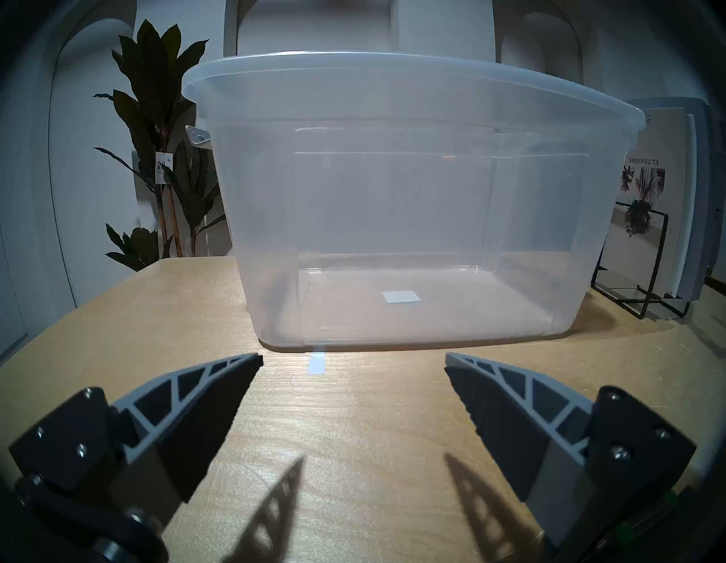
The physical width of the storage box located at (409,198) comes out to 0.22 m.
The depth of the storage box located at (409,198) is 0.20 m.
